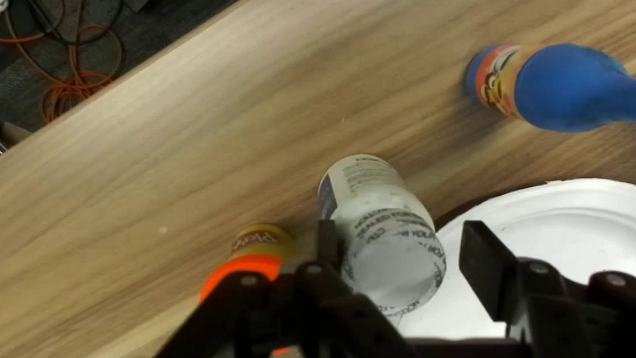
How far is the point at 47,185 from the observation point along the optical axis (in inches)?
8.70

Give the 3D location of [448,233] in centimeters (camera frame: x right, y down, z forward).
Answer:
(6.8, 2.8, 22.0)

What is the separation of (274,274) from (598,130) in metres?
0.190

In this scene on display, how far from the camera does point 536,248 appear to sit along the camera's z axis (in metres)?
0.246

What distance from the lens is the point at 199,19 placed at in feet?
3.929

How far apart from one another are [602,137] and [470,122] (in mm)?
76

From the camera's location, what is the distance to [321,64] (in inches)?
8.21

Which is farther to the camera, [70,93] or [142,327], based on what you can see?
[70,93]

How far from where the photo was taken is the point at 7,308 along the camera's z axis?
0.794 ft

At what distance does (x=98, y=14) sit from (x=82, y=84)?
20.2 cm

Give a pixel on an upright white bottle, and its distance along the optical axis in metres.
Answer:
(380, 219), 0.149 metres

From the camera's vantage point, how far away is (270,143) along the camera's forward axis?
0.220 metres

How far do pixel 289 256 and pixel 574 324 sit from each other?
136 millimetres

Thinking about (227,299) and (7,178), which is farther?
(7,178)

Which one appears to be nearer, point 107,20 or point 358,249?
point 358,249

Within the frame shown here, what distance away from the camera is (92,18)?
1.179 meters

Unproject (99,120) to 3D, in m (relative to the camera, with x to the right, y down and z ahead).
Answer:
(-0.108, -0.029, 0.212)

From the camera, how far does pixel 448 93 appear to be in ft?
0.710
